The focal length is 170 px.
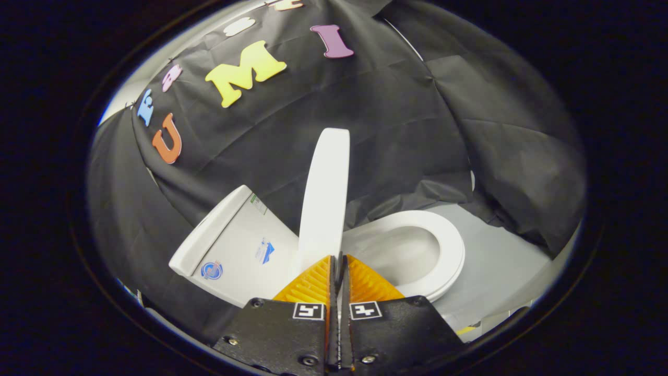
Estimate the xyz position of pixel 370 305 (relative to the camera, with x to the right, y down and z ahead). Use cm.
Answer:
(1.6, 6.8, 6.5)

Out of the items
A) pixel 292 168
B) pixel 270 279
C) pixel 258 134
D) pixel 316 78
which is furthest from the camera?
pixel 292 168

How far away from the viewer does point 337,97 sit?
2.376 feet

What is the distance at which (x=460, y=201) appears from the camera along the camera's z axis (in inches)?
36.52

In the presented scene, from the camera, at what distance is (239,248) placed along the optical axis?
0.324m

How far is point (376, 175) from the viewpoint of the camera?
1.017 m

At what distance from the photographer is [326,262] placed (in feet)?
0.411

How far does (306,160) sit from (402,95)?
0.681m

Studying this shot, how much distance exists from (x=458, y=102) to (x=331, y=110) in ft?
2.148

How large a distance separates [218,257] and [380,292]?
0.334 m

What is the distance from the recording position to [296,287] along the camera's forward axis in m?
0.090

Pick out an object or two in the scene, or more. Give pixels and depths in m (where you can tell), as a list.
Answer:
- grey floor [501,266]
- white toilet lid [324,198]
- tank [237,251]: 0.311 m
- open seat ring [448,246]

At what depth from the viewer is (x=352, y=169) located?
0.987 metres

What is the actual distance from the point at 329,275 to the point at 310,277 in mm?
14

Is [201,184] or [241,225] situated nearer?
[241,225]

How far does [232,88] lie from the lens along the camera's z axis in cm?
58.1

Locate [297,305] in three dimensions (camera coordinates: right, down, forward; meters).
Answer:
(-0.021, 0.068, 0.065)

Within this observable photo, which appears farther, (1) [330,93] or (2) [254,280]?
(1) [330,93]
